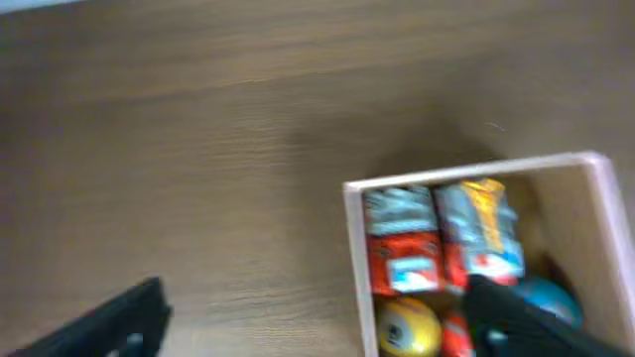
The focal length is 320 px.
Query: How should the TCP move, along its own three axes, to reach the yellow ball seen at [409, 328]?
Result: right 3.2 in; down 6.9 in; forward 5.1 in
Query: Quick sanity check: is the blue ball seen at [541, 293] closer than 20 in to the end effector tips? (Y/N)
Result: Y
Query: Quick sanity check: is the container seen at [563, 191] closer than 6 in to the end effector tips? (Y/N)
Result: N
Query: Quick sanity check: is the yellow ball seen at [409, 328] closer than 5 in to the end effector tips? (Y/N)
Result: N
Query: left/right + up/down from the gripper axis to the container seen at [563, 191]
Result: right 8.6 in; down 2.5 in
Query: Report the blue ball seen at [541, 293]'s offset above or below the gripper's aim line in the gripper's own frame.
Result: down 5.7 in
